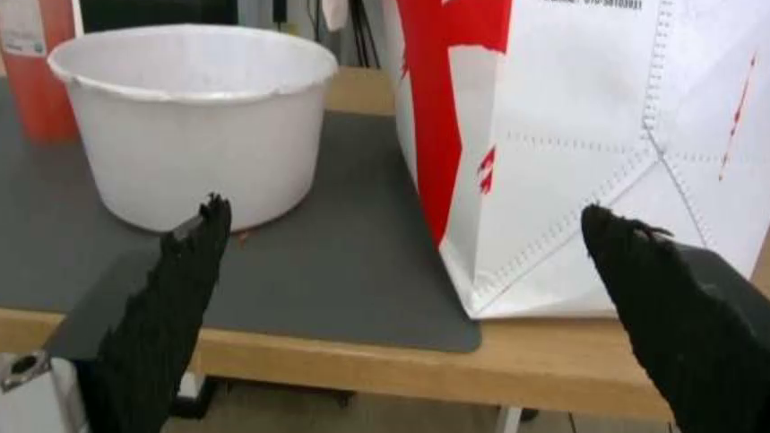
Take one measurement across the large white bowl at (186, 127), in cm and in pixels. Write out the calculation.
Real size ≈ 18.2 cm
Opposite edges: (80, 130), (320, 124)
Apparent size = √((320 − 80)² + (130 − 124)²) = 240 px
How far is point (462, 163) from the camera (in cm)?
28.4
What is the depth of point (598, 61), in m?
0.255
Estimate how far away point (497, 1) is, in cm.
24.9
